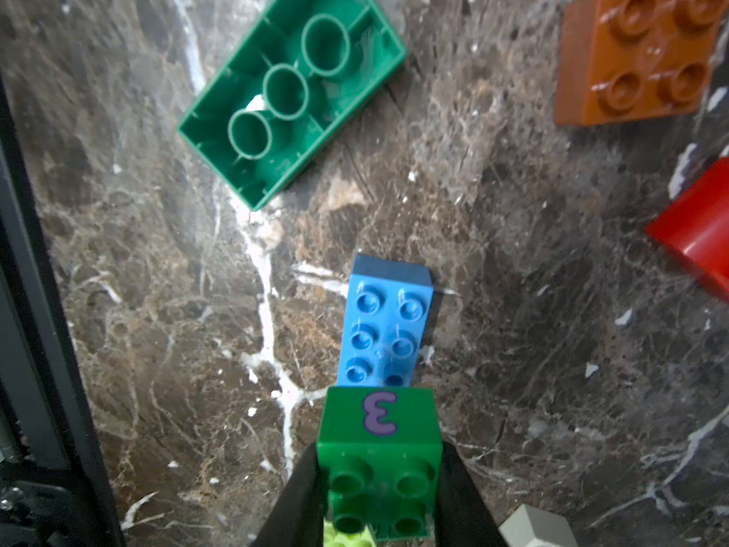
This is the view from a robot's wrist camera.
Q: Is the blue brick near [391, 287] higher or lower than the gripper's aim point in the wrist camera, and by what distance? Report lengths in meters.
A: Up by 0.032 m.
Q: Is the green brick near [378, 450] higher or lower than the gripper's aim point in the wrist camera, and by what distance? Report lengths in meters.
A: Up by 0.018 m.
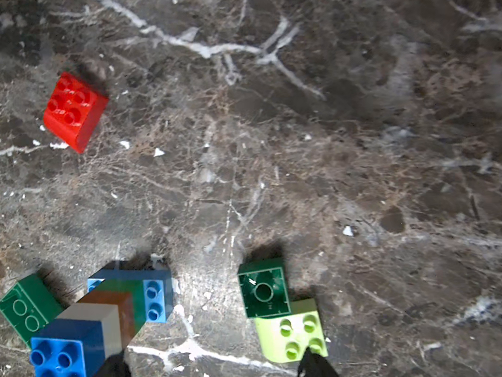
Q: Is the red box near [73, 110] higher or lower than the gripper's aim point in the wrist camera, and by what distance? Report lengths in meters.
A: Up by 0.032 m.
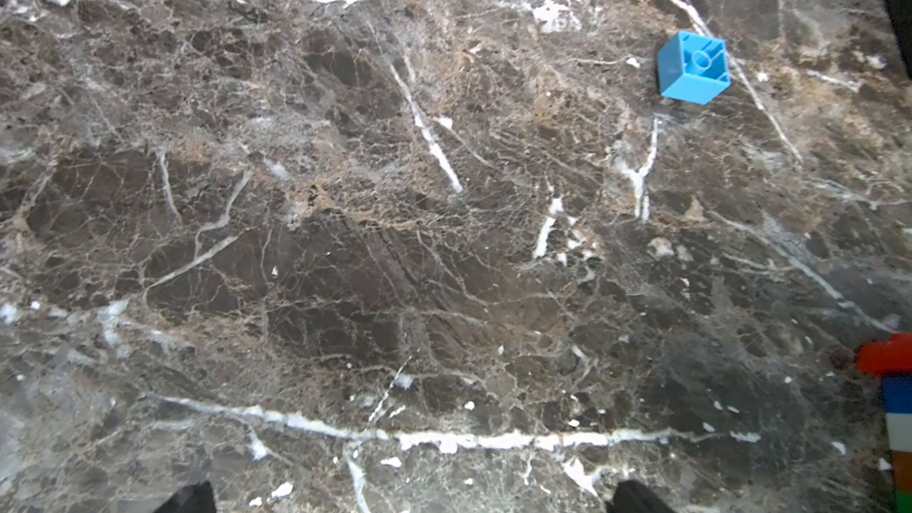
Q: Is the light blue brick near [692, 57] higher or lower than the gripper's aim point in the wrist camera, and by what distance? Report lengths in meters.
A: Up by 0.083 m.
